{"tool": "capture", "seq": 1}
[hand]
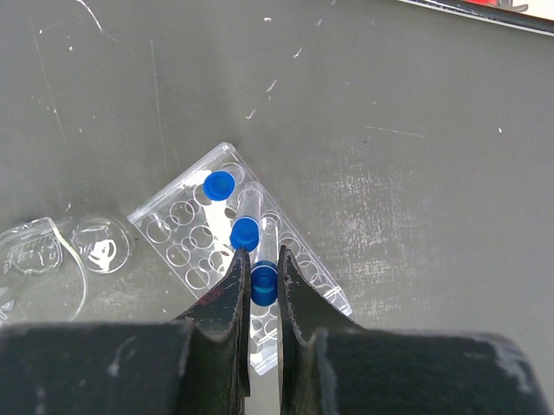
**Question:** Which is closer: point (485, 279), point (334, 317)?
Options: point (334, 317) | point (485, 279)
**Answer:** point (334, 317)

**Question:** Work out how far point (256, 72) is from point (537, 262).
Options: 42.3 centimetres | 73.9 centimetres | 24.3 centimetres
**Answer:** 24.3 centimetres

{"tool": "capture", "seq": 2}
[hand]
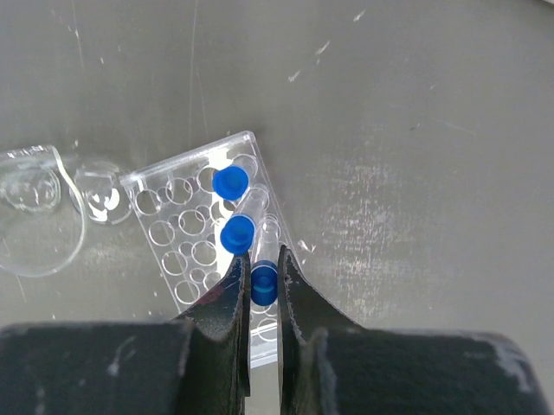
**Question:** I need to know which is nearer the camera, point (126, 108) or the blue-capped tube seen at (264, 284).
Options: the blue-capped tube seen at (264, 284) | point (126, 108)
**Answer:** the blue-capped tube seen at (264, 284)

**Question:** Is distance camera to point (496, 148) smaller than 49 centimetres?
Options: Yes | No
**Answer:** Yes

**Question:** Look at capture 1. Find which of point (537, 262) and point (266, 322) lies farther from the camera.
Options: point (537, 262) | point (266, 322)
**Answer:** point (537, 262)

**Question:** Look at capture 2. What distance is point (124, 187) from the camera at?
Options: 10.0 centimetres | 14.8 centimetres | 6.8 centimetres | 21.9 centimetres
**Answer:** 21.9 centimetres

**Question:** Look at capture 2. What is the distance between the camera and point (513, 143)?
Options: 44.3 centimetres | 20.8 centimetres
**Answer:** 20.8 centimetres

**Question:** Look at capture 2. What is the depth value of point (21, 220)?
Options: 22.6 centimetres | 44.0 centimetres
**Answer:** 22.6 centimetres

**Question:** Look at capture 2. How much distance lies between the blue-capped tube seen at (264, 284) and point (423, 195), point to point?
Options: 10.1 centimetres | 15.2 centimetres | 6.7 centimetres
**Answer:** 15.2 centimetres

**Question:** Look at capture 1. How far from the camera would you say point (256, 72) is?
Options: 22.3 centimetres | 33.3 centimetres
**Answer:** 22.3 centimetres

